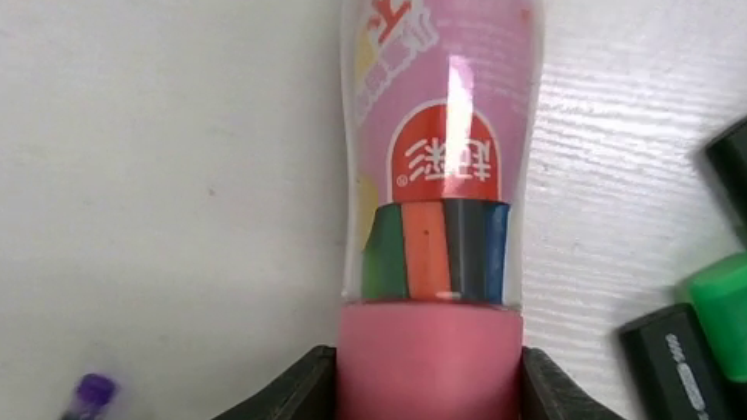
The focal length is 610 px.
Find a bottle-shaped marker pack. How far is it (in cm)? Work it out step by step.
Location: (443, 6)
Opposite edges: (349, 204), (520, 206)
Size in the image = sqrt((520 - 349)^2 + (206 - 204)^2) = 171 px
Physical size: about 3.9 cm
Distance from the camera = focal length * physical size / size in the image = 610 * 3.9 / 171 = 13.9 cm
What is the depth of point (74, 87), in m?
0.170
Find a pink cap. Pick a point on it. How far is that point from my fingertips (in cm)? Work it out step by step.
Where the fingertips would meet: pixel (432, 360), depth: about 14.9 cm
Pink cap: pixel (429, 371), depth: about 12.4 cm
Ahead = object depth - fingertip depth = 12.4 - 14.9 = -2.5 cm
Right of the fingertips: about 0.0 cm
Down from the fingertips: about -0.1 cm
Straight-line distance = sqrt(ahead^2 + right^2 + down^2) = sqrt((-2.5)^2 + 0.0^2 + (-0.1)^2) = 2.5 cm
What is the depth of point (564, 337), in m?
0.184
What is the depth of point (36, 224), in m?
0.172
